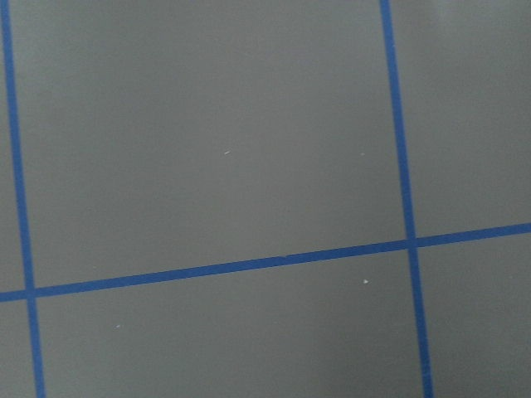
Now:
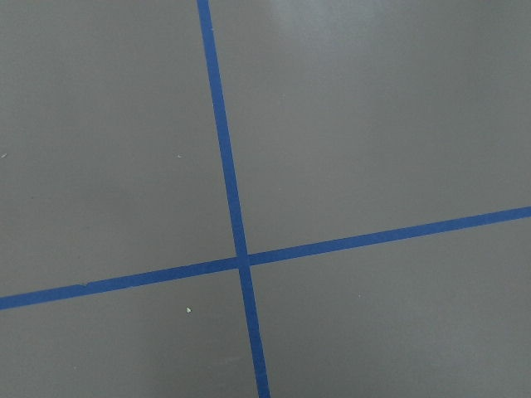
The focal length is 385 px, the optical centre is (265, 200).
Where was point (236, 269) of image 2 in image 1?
[406, 250]
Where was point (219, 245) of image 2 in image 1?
[392, 229]
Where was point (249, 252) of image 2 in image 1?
[417, 236]
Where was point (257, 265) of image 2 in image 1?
[423, 247]
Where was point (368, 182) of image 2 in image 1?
[523, 179]
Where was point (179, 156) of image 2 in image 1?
[361, 154]
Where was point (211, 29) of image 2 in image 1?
[391, 46]
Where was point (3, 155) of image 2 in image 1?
[224, 151]
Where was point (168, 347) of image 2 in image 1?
[347, 310]
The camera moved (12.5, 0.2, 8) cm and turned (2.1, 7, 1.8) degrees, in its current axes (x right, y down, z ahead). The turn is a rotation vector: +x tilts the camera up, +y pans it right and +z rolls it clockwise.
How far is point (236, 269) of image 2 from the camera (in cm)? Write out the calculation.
In image 1: (406, 250)
Lens distortion: small
With the camera's turn undone = (406, 250) rotated by (-2.1, -7, -1.8) degrees = (357, 259)
Parallax in x = 357 - 236 = 121 px
Pixels from centre = 357 - 265 = 92 px
Depth = (focal length * move right - pixels from centre * move ahead) / parallax = (385 * 12.5 - 92 * 8) / 121 = (4812.5 - 736) / 121 = 4076.5 / 121 = 33.7 cm
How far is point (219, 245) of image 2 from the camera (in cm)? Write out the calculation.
In image 1: (392, 229)
Lens distortion: small
With the camera's turn undone = (392, 229) rotated by (-2.1, -7, -1.8) degrees = (343, 239)
Parallax in x = 343 - 219 = 124 px
Pixels from centre = 343 - 265 = 78 px
Depth = (focal length * move right - pixels from centre * move ahead) / parallax = (385 * 12.5 - 78 * 8) / 124 = (4812.5 - 624) / 124 = 4188.5 / 124 = 33.8 cm
